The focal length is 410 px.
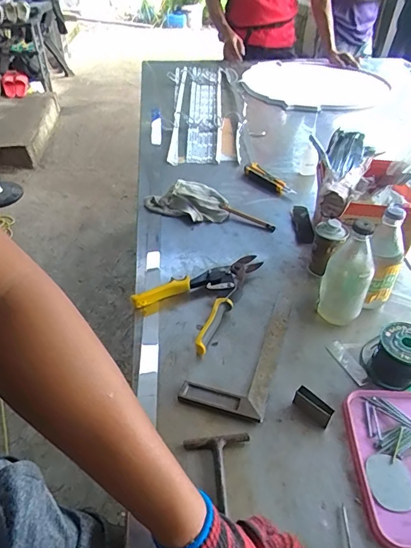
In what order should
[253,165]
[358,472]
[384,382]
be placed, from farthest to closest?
[253,165] → [384,382] → [358,472]

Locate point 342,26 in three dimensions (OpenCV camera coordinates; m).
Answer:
(0.703, -1.269, 2.109)

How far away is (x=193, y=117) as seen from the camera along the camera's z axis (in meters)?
1.323

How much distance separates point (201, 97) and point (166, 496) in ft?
4.741

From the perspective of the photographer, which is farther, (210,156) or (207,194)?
(210,156)

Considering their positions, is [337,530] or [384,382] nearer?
[337,530]

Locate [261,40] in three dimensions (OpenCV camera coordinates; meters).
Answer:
(0.257, -1.065, 1.875)

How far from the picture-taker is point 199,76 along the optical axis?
1621mm

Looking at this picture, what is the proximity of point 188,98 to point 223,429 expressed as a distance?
131.2cm

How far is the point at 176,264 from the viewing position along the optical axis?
77.1cm

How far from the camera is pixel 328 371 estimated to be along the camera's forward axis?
22.91 inches

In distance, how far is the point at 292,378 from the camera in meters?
0.566

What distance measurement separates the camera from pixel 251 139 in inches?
49.05

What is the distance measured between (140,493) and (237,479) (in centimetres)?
20.5

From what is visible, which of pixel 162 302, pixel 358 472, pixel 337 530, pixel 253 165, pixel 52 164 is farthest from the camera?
pixel 52 164

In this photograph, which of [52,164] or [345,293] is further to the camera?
[52,164]

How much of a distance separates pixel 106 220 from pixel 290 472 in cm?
196.4

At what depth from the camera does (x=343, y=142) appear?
827 mm

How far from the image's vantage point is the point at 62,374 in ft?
0.990

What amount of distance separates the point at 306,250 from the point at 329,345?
24.0 centimetres

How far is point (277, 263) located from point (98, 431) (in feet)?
1.744

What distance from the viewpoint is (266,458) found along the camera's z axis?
48.9 cm

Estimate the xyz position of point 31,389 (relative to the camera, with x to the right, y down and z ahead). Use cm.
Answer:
(-12.7, 8.4, 29.9)
